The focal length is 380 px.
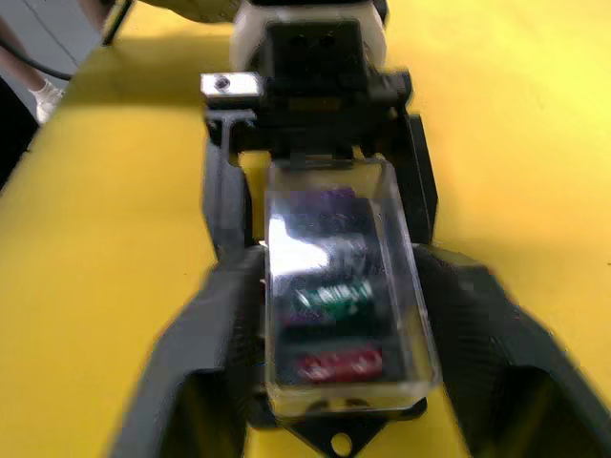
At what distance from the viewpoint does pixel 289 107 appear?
12.9 centimetres

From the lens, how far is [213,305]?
69 millimetres

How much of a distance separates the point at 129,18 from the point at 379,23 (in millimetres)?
205

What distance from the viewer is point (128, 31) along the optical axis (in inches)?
9.83

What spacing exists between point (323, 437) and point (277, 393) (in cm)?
3.9

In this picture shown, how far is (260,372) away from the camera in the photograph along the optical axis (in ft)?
0.277

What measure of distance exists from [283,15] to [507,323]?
0.122 m

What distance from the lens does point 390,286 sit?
0.092m

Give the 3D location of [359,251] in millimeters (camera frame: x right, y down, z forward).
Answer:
(13, 6, 98)

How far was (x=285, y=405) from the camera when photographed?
0.084m

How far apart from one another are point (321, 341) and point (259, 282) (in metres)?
0.019

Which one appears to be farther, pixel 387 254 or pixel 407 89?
pixel 407 89

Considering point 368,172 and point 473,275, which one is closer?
point 473,275

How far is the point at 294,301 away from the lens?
0.296 ft

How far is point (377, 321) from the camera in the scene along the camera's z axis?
88 millimetres

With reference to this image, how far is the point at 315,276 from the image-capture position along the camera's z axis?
94 mm

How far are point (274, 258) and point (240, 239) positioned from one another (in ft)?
0.103

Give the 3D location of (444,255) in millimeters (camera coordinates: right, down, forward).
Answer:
(32, 6, 88)

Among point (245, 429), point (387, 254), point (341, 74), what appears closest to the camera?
point (245, 429)

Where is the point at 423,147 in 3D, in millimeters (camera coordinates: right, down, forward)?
(42, -29, 138)

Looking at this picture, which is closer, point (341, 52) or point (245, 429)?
point (245, 429)

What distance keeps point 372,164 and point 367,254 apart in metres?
0.030

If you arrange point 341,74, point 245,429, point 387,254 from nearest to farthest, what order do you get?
point 245,429 → point 387,254 → point 341,74
